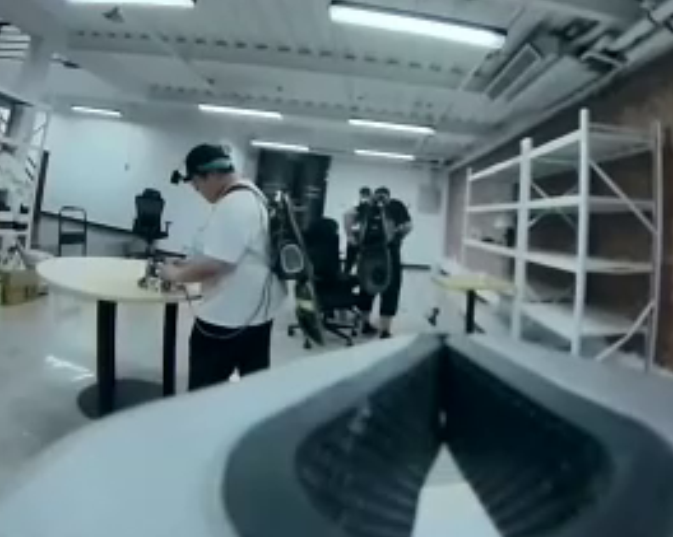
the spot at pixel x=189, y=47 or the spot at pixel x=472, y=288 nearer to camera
spot at pixel x=472, y=288
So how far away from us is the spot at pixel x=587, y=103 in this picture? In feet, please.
8.8
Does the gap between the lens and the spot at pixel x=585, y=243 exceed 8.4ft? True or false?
false
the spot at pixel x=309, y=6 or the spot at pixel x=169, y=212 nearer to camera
spot at pixel x=309, y=6
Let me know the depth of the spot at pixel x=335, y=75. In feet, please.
11.5
